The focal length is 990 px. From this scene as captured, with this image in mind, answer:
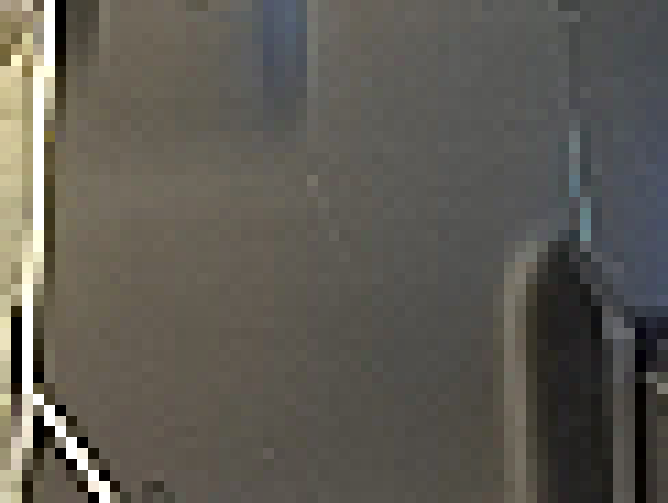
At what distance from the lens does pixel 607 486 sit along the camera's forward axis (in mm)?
390

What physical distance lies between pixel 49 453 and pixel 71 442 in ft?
0.046

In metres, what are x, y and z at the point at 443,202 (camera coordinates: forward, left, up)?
(0.437, -0.048, 0.022)

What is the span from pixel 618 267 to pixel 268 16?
201mm

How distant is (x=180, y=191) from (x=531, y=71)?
0.164 meters

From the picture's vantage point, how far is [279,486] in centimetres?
41.4

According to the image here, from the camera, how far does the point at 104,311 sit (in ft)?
1.395

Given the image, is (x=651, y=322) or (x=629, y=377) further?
(x=651, y=322)

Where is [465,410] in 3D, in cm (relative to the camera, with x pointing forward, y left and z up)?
(41.9, -5.5, -6.7)

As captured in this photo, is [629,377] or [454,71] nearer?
[629,377]

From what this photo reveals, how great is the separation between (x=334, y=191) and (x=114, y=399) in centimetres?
11.9

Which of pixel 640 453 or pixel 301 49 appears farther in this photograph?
pixel 301 49

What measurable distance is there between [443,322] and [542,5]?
0.527 feet

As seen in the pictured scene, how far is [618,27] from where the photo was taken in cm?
51.1

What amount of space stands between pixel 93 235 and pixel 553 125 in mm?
201

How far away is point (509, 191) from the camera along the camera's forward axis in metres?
0.440

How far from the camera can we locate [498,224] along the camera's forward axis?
436mm

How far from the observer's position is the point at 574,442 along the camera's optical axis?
40.1 cm

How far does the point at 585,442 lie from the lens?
0.398 metres

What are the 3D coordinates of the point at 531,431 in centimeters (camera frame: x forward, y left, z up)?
(41.3, -8.3, -7.6)

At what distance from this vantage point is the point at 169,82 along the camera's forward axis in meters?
0.439
